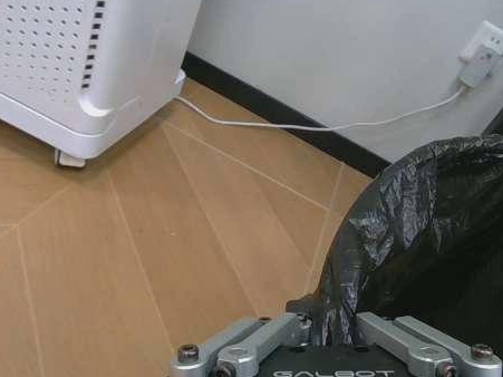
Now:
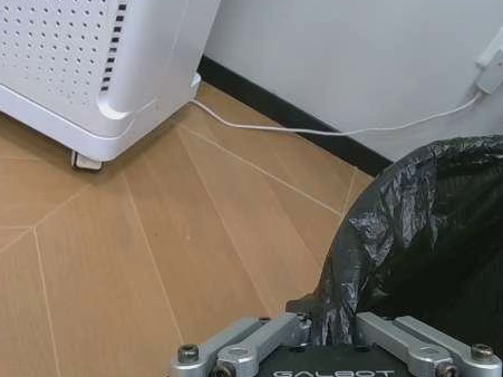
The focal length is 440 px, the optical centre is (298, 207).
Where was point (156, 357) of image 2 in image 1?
[143, 356]
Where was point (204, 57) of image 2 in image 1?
[188, 54]
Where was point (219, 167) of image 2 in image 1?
[204, 164]
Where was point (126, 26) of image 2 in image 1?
[105, 22]
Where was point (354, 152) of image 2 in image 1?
[340, 147]
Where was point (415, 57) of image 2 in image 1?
[399, 52]
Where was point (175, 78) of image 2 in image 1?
[158, 75]
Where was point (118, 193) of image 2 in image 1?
[103, 190]
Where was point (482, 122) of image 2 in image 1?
[466, 115]
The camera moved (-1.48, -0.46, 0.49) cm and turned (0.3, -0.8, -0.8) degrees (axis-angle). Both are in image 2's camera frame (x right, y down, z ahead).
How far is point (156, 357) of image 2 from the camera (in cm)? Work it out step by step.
Same point in image 1: (143, 356)
Lens distortion: small
Corrected for the turn = (143, 356) rotated by (-0.3, 0.8, 0.8) degrees = (148, 356)
Parallax in x = 148 - 156 = -8 px, too small to triangulate
Estimated depth ≈ 51.4 cm
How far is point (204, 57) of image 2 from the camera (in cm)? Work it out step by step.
Same point in image 1: (188, 54)
Lens distortion: small
Corrected for the turn = (188, 54) rotated by (-0.3, 0.8, 0.8) degrees = (197, 56)
Parallax in x = 197 - 204 = -7 px, too small to triangulate
Estimated depth ≈ 104.0 cm
